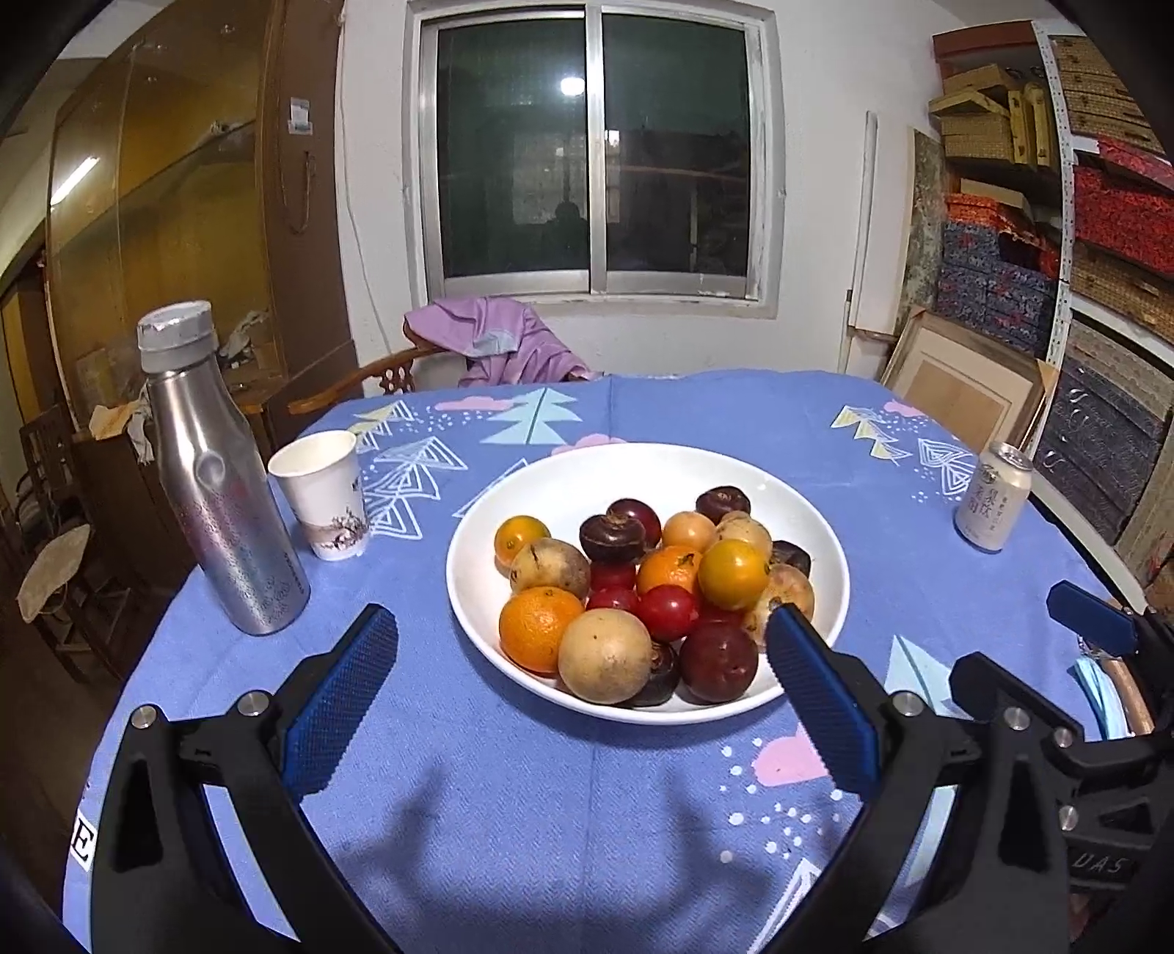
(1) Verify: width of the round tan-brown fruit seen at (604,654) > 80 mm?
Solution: no
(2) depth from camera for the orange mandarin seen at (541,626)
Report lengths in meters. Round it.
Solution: about 0.21 m
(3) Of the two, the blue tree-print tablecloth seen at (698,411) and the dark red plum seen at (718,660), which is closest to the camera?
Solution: the dark red plum
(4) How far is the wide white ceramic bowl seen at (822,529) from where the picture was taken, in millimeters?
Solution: about 284 mm
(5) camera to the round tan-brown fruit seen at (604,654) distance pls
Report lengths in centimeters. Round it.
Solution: about 18 cm
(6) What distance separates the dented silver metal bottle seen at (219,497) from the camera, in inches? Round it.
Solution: about 8 in
